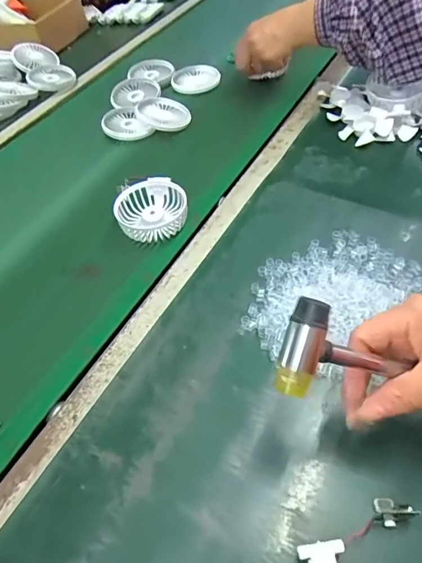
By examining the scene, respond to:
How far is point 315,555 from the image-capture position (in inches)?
11.05

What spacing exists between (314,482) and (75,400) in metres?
0.217

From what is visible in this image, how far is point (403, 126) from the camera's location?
598mm

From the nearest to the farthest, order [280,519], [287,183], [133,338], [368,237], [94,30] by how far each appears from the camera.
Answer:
[280,519]
[133,338]
[368,237]
[287,183]
[94,30]

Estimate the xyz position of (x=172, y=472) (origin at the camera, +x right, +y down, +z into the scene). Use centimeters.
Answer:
(-3.1, 15.2, 33.7)

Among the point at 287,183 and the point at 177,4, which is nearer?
the point at 287,183

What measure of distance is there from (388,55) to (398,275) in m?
0.329

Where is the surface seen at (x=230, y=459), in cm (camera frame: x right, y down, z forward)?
(1.6, 14.3, 34.0)

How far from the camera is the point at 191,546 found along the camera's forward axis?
0.305 m

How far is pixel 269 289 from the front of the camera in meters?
0.439

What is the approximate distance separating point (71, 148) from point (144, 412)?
0.571 metres

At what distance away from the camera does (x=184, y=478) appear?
0.333m

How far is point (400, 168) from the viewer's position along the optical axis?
555mm

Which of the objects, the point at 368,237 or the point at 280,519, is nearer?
the point at 280,519

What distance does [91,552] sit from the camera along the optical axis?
1.008ft

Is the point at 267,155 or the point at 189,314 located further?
the point at 267,155

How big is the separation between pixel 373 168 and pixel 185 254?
277 millimetres

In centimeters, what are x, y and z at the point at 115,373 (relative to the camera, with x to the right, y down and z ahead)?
(-9.1, 8.8, 40.2)

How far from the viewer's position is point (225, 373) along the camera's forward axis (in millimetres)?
388

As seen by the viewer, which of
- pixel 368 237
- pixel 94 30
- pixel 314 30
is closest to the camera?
pixel 368 237

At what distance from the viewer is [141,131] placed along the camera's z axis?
25.94 inches

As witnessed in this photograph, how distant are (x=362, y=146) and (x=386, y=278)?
0.242 meters

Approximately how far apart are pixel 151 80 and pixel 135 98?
49 mm
